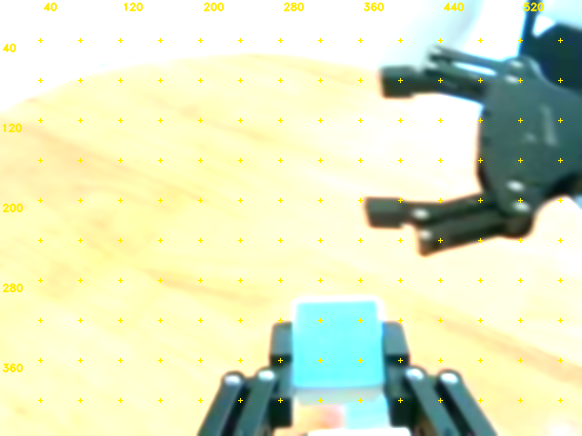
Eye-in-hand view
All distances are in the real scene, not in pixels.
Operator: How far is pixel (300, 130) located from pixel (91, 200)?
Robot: 18.7 cm.
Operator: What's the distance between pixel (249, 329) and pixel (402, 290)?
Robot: 10.7 cm.
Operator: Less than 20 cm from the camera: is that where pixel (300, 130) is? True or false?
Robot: False.
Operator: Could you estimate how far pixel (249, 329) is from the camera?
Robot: 32.6 cm.
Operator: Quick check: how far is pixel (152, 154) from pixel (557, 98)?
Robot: 32.3 cm.
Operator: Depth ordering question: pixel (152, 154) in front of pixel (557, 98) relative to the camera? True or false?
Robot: False.
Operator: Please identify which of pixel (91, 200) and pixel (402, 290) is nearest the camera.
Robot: Pixel (402, 290).
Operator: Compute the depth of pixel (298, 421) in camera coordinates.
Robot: 28.7 cm.
